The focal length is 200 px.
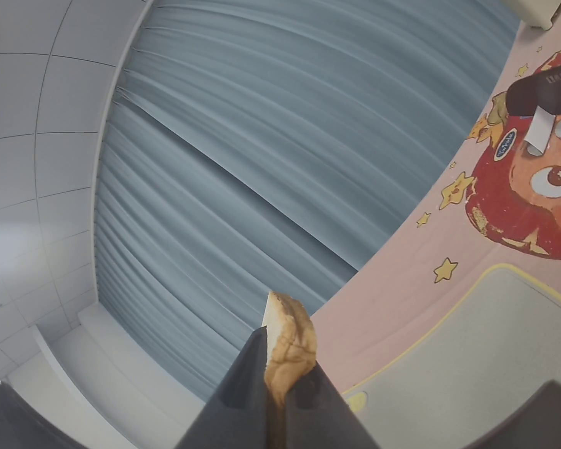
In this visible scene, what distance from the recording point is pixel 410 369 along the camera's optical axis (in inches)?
5.69

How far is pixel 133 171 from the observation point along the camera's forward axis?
1325 mm

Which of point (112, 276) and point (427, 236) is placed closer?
point (427, 236)

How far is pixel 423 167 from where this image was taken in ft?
2.431

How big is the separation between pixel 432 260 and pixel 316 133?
77.6 cm

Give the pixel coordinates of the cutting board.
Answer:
(500,364)

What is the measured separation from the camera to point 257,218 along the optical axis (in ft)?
3.432

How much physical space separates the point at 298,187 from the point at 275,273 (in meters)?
0.493

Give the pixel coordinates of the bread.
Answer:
[286,345]

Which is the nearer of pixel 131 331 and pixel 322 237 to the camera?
pixel 322 237

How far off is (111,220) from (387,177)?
2333 millimetres

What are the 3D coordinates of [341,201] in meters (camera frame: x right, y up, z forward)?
(0.277, 0.104, 0.891)

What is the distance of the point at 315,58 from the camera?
75.1cm

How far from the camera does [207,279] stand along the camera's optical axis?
1.341m

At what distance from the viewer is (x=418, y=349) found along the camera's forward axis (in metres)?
0.154

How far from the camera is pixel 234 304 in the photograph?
1324 mm

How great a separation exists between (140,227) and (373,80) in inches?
73.22

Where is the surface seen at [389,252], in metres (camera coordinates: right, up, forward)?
(0.215, -0.055, 0.363)

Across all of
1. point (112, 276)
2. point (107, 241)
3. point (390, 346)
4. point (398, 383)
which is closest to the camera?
point (398, 383)
